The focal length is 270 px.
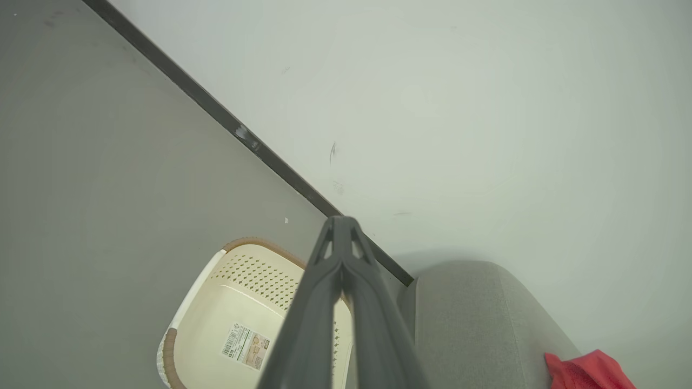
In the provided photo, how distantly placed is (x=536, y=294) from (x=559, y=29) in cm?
72.0

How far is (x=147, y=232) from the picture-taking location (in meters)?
0.461

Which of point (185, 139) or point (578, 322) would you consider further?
point (578, 322)

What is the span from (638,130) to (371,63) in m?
0.524

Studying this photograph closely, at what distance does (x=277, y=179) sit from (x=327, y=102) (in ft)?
0.877

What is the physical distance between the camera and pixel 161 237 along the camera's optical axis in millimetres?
473

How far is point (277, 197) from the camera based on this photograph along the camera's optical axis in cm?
71.7

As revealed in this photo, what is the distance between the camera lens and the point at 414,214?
0.735m

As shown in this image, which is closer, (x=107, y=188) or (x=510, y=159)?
(x=107, y=188)

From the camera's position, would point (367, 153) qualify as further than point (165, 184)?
Yes

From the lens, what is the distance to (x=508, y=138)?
1.824 feet

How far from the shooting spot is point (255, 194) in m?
0.673

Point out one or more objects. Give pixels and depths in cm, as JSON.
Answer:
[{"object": "basket", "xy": [237, 270], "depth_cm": 48.1}, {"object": "seat", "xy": [475, 314], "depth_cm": 58.3}]

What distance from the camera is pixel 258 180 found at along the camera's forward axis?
27.57 inches

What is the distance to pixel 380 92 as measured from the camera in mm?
570

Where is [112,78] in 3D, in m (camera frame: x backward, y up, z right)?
(-0.555, 0.241, -0.507)

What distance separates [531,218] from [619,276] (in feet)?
1.033

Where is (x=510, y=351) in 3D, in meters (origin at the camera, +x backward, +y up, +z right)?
(-0.496, -0.309, 0.311)
